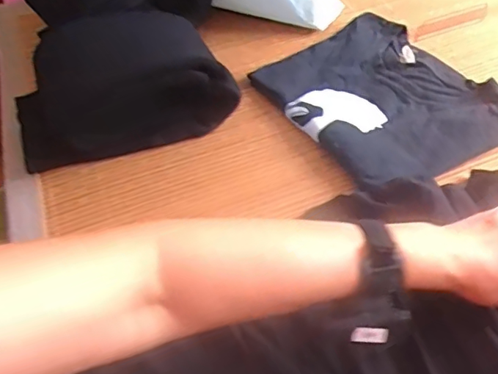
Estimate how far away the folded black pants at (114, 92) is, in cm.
68.3
